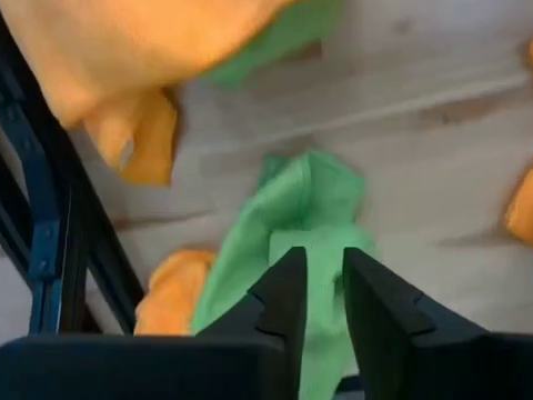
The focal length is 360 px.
> What planar nudge makes the fingers point straight at the bright orange cloth at x=166, y=307?
10.5 centimeters to the left and 10.4 centimeters down, then it's aligned.
> How much left-right adjustment before the fingers are lined up with the bright orange microfiber towel at x=111, y=49?
9.6 centimeters to the left, approximately.
> What's the vertical misalignment between the gripper heading and the bright orange microfiber towel at x=111, y=49, seen in the wrist cam?
Move 6.6 centimeters up.
> What's the horizontal offset of the green towel at x=299, y=212 from the tool tip in this view?
Probably 0.8 centimeters to the left.
